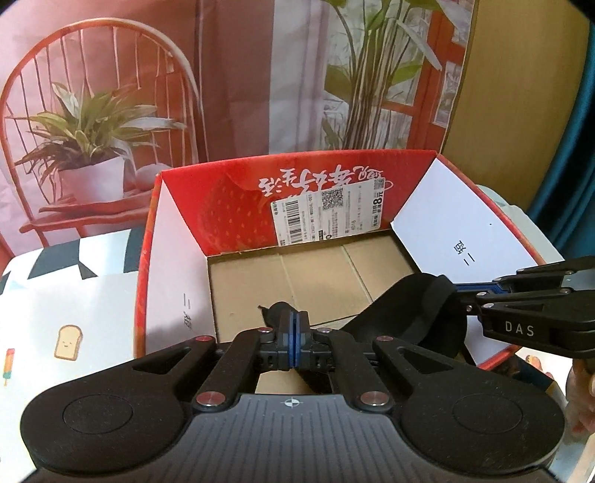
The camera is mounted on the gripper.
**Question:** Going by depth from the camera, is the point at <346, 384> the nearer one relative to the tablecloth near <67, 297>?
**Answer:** yep

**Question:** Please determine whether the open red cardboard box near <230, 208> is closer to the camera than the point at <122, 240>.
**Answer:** yep

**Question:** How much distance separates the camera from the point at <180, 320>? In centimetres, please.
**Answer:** Its depth is about 16.8 cm.

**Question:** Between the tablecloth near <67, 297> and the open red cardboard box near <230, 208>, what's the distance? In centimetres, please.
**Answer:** They're about 24.3 cm apart.

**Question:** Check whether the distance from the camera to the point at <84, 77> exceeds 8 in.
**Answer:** yep

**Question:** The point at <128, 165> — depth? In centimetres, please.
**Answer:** Roughly 39.4 cm from the viewpoint.

